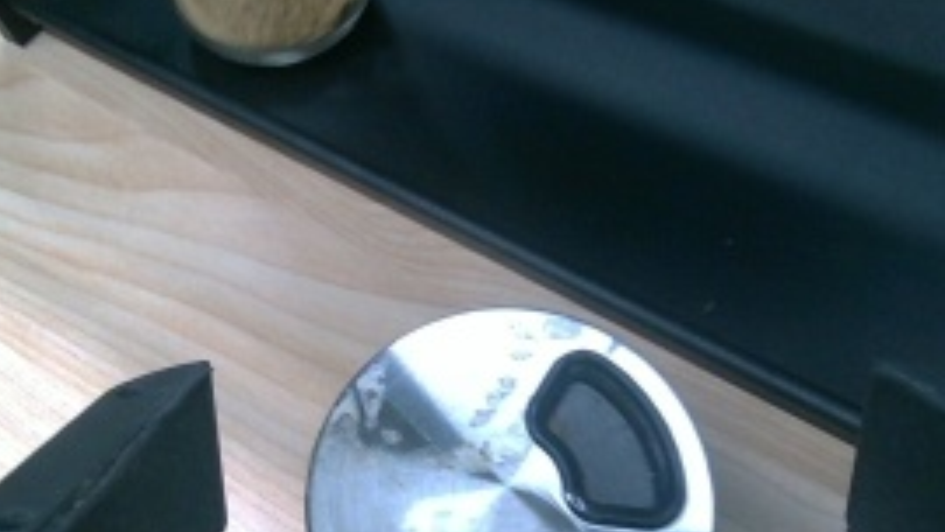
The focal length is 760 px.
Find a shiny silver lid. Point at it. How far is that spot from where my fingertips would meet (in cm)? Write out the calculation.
Where the fingertips would meet: pixel (520, 402), depth ~ 11.2 cm
Shiny silver lid: pixel (509, 509), depth ~ 10.4 cm
Ahead = object depth - fingertip depth = 10.4 - 11.2 = -0.8 cm
Right of the fingertips ~ -0.2 cm
Down from the fingertips ~ 1.4 cm
Distance = sqrt(ahead**2 + right**2 + down**2) = sqrt((-0.8)**2 + (-0.2)**2 + 1.4**2) = 1.6 cm
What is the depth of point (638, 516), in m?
0.103
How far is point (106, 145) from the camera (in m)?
0.278
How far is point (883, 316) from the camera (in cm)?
21.7
